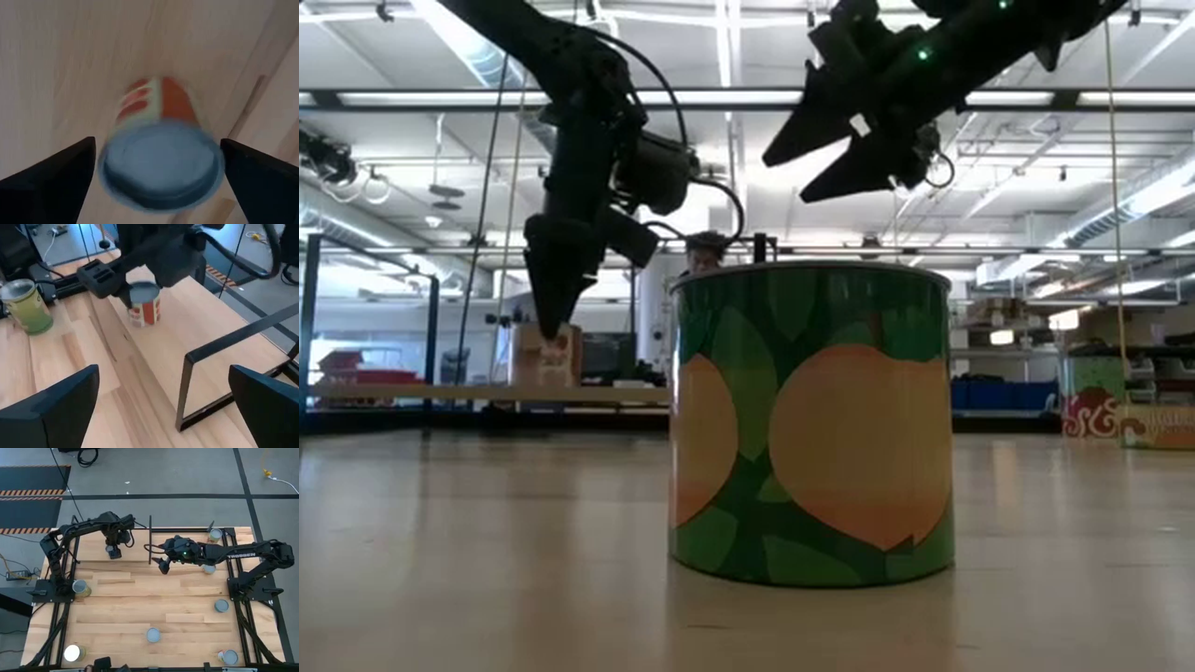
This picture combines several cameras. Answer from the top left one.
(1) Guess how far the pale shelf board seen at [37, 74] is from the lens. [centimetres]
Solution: Maybe 14.5 centimetres.
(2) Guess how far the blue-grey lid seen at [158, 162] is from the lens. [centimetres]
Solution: Maybe 10.5 centimetres.
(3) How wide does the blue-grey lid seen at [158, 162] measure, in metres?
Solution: About 0.064 metres.
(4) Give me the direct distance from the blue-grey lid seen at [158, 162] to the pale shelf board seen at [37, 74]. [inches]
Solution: They're about 4.3 inches apart.
